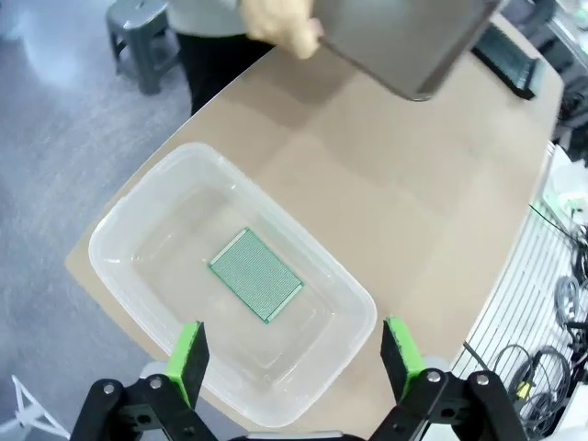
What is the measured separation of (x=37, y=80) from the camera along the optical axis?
4.343 ft

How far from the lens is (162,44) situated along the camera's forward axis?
4.521 feet

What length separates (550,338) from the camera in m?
0.688

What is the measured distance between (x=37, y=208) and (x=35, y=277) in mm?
325

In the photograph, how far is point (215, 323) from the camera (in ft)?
1.454

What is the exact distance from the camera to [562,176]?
742mm

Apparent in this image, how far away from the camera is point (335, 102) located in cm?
54.2

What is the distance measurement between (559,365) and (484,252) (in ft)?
1.866

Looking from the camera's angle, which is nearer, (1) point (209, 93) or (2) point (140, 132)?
(1) point (209, 93)

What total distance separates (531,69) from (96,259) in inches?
39.62

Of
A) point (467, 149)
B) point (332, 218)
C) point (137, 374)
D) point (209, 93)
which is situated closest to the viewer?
point (332, 218)

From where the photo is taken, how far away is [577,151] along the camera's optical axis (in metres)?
1.643

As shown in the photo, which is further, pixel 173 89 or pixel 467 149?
pixel 173 89

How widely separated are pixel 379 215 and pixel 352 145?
123 mm

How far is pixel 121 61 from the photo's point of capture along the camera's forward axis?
1.370 m

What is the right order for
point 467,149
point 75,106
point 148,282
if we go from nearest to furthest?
1. point 148,282
2. point 467,149
3. point 75,106

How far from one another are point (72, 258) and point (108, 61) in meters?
1.484

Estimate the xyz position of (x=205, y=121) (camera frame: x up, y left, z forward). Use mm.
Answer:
(163, 143, 499)

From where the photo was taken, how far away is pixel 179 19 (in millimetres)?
468

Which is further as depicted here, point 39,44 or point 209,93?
point 39,44

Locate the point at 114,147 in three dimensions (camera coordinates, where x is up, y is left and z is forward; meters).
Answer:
(0.351, 0.825, 1.336)

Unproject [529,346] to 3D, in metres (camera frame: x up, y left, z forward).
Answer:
(-0.319, -0.612, 0.670)

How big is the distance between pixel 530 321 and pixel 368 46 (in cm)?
77.5
